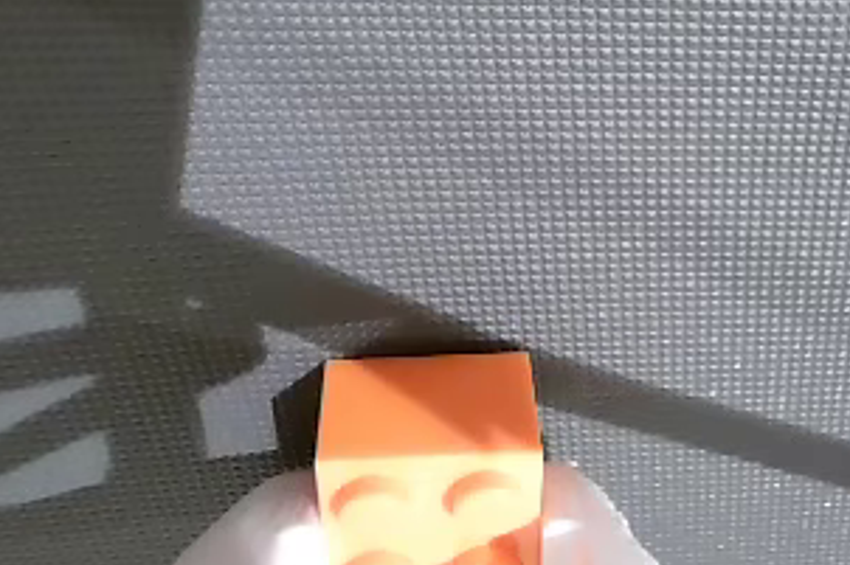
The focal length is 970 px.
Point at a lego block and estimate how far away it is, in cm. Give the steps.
Location: (429, 470)
Edges: (330, 548), (538, 539)
Size in pixels = √((538 - 330)² + (548 - 539)²) = 208 px
True size ≈ 2.0 cm
Depth = focal length × true size / size in pixels = 970 × 2.0 / 208 = 9.3 cm
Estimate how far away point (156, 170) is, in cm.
8.5
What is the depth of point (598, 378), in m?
0.099
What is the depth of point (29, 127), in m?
0.082
